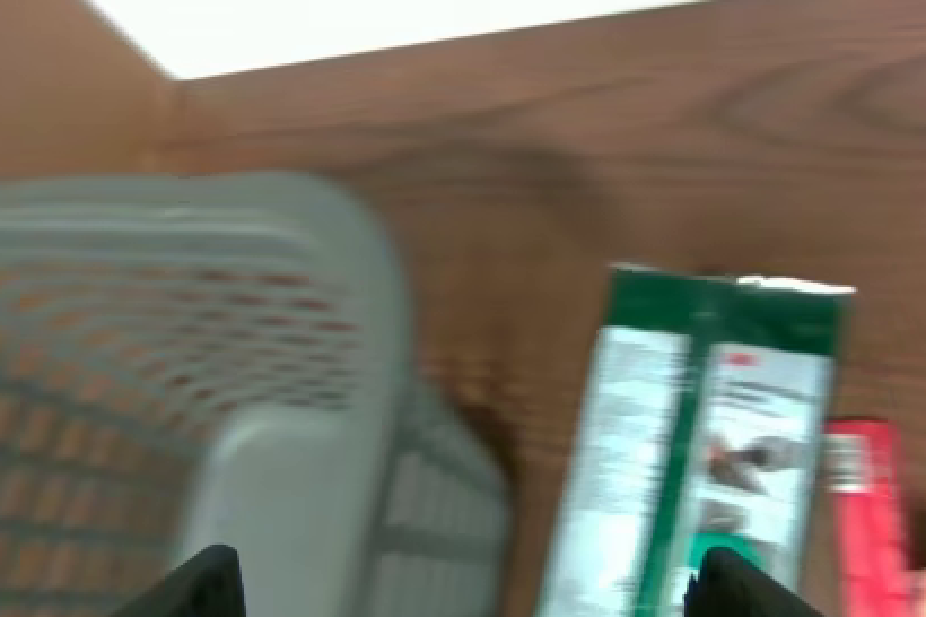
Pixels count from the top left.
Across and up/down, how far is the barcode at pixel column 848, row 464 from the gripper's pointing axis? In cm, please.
right: 21.1 cm, then down: 17.0 cm

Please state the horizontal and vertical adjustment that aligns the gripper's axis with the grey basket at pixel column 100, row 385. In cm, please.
left: 22.1 cm, then down: 15.8 cm

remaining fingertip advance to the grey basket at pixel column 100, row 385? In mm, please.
317 mm

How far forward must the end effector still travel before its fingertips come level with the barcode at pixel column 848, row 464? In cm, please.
25.3 cm

